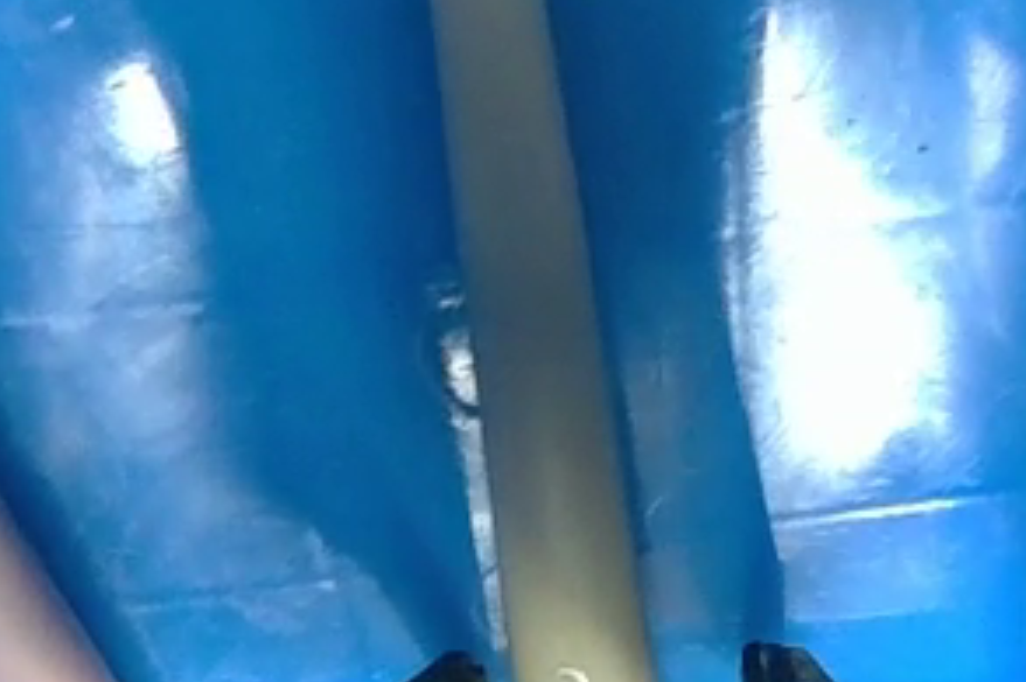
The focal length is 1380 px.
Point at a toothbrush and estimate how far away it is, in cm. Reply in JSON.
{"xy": [583, 676], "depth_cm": 14.0}
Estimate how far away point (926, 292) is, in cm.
12.4
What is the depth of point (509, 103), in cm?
10.5
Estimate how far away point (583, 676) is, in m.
0.140
